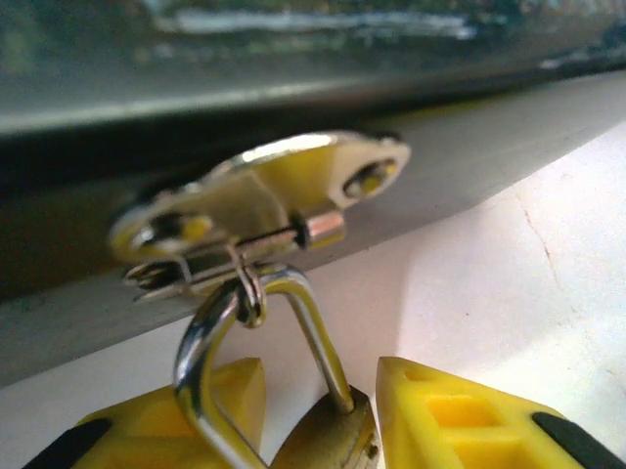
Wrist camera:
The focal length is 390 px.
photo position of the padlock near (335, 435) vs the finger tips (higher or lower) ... lower
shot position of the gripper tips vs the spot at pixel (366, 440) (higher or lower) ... higher
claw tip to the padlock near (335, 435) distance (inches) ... 0.5
